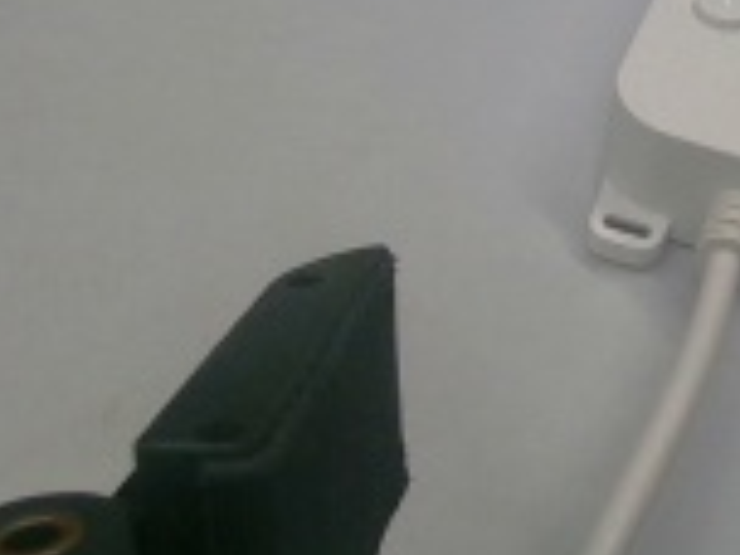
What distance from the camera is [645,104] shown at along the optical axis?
0.698ft

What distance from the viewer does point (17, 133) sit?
0.262 m

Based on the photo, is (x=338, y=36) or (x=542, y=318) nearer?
(x=542, y=318)

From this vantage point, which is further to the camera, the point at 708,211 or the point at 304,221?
the point at 304,221

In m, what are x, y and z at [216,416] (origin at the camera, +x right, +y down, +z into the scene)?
(-0.010, 0.010, 0.077)

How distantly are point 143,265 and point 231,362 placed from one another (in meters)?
0.154

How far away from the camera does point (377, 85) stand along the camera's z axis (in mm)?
268

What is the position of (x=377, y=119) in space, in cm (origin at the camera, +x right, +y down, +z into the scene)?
(0.3, -3.8, 25.9)

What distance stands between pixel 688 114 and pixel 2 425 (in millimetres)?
145

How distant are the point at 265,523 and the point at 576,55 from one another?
0.221m

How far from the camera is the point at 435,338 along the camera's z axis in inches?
8.59

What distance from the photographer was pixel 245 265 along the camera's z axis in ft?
0.766

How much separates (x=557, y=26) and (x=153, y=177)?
0.111 metres

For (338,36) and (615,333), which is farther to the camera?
(338,36)

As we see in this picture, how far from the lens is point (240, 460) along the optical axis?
0.072m

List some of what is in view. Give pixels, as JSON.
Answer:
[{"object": "cable", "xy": [635, 474]}]

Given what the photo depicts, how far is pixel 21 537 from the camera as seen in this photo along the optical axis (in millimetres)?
72

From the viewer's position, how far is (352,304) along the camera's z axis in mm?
92
